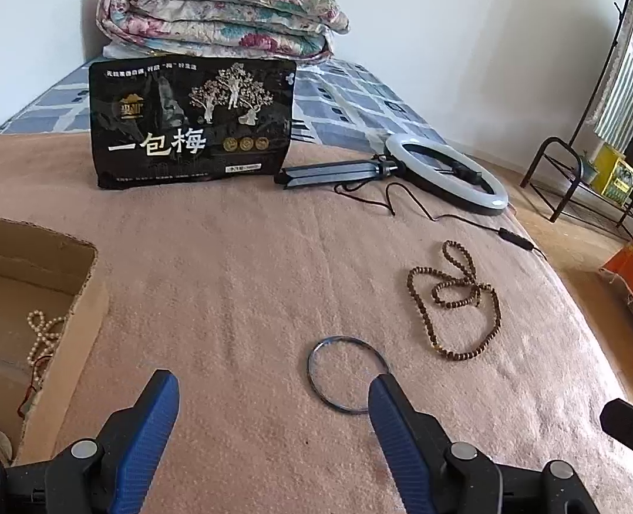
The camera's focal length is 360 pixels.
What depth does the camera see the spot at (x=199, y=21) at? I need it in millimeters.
853 mm
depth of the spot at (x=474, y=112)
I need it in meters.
1.736 m
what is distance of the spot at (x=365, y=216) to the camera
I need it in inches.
17.6 in
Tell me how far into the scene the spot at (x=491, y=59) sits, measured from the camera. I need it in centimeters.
152.1 cm
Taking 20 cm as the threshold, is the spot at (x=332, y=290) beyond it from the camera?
Yes
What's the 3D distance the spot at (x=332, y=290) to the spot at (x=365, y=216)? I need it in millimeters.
146 mm
